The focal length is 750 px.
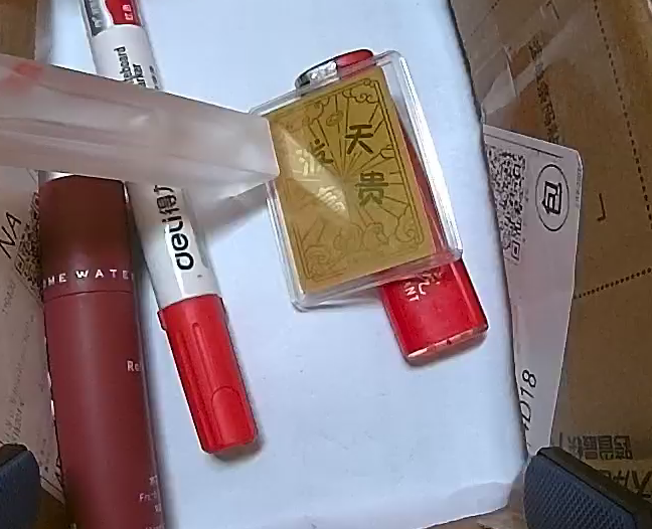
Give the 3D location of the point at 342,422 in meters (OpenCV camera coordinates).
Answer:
(0.005, 0.043, 0.197)

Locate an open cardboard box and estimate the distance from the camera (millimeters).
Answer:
[596,160], 149 millimeters

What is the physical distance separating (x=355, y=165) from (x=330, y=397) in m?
0.064

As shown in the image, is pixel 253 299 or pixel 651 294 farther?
pixel 253 299

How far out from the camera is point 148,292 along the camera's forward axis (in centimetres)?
19.9

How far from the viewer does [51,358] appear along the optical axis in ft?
0.608

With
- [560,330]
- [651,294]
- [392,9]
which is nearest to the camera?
[651,294]

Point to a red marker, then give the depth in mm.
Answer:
(173, 222), 194 mm

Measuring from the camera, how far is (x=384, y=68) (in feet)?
0.653

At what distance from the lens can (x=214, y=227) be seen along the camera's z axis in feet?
0.666

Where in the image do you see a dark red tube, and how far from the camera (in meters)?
[98,361], 0.182 meters

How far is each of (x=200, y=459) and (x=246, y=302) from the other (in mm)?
45

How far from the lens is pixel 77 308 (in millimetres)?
183

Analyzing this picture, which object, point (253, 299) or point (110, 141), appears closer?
point (110, 141)

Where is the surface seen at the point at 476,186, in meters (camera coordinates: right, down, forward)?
(0.044, -0.022, 0.207)

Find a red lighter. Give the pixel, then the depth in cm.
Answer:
(435, 302), 19.5 cm

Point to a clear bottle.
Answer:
[53, 122]

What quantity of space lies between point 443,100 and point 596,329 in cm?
8.7

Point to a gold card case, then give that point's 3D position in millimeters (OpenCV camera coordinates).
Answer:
(358, 192), at (9, -19, 195)

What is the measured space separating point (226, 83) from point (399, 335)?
0.288 ft

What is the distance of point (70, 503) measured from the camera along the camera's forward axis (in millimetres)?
181

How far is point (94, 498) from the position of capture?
177 mm

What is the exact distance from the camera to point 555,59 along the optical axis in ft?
0.519
